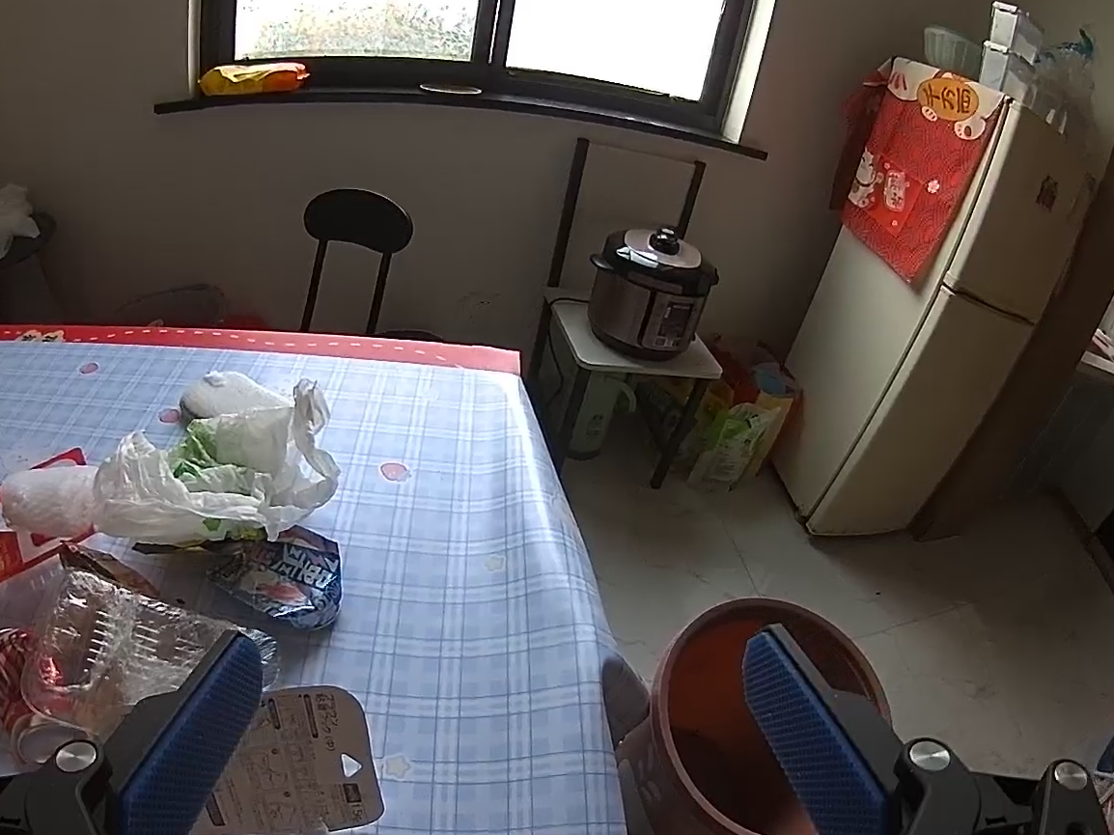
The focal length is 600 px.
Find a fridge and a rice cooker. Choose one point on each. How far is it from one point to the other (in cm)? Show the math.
Fridge: pixel (899, 371), depth ≈ 123.9 cm
Rice cooker: pixel (653, 283), depth ≈ 122.8 cm
Gap in the image plane ≈ 69.4 cm
Depth gap = 123.9 - 122.8 = 1.1 cm
Distance = √(gap in the image plane² + depth gap²) = √(69.4² + 1.1²) = 69.4 cm
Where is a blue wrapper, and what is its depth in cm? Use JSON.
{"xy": [288, 579], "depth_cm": 43.7}
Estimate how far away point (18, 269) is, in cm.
113.1
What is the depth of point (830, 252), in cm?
160.4
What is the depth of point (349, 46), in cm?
119.6
